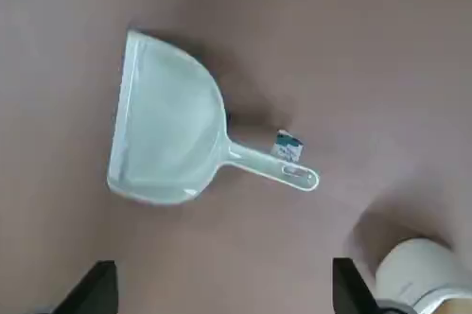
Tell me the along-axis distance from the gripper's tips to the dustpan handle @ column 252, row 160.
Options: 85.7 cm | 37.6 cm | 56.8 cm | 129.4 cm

37.6 cm

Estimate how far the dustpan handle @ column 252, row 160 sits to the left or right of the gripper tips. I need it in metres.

right by 0.013 m

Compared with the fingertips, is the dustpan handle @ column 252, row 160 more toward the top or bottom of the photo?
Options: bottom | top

top

